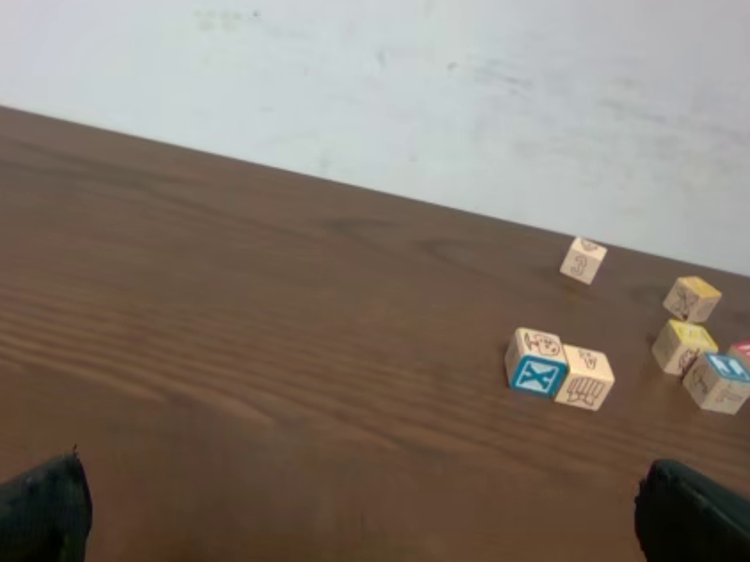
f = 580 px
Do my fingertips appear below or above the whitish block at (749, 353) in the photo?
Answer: below
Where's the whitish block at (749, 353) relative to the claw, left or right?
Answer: right
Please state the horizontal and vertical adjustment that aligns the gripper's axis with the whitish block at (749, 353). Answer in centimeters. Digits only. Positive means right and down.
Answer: [29.0, 16.5]
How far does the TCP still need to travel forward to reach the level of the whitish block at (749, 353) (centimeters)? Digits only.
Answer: 29.7
